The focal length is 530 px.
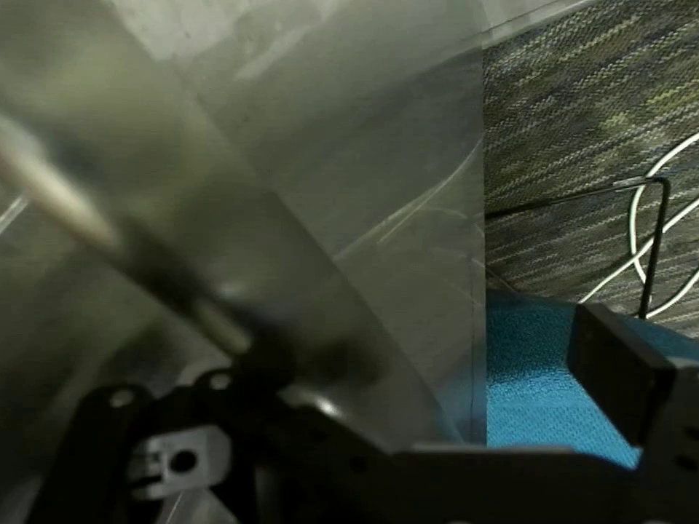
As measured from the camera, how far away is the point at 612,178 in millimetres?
1023

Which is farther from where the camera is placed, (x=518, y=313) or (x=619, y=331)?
(x=518, y=313)

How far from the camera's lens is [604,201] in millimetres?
1069

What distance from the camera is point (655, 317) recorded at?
4.365 feet

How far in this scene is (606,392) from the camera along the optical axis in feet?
0.47

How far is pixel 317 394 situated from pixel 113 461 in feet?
0.17

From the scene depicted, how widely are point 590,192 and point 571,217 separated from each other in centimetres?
7.2

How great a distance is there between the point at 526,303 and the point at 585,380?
57.1 centimetres

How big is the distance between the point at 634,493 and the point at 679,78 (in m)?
0.97

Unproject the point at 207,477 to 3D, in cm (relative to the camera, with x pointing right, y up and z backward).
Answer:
(-3.0, -4.6, -11.2)

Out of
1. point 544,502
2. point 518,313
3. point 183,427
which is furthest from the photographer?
point 518,313

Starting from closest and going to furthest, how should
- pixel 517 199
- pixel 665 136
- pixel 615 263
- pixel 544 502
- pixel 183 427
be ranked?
pixel 544 502 < pixel 183 427 < pixel 665 136 < pixel 517 199 < pixel 615 263

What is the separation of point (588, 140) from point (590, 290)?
45.0 centimetres

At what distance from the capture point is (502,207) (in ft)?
3.63

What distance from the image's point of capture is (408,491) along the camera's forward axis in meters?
0.08

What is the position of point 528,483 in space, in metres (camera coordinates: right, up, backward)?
(0.029, -0.037, -0.090)

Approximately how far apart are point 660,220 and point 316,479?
1.18 meters

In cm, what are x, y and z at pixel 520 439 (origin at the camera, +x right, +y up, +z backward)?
(19.0, -19.8, -60.5)

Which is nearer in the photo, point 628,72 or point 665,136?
point 628,72

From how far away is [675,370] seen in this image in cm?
12.7

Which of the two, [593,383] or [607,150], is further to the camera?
[607,150]

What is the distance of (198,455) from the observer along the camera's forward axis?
0.11m

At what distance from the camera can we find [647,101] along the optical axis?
897mm
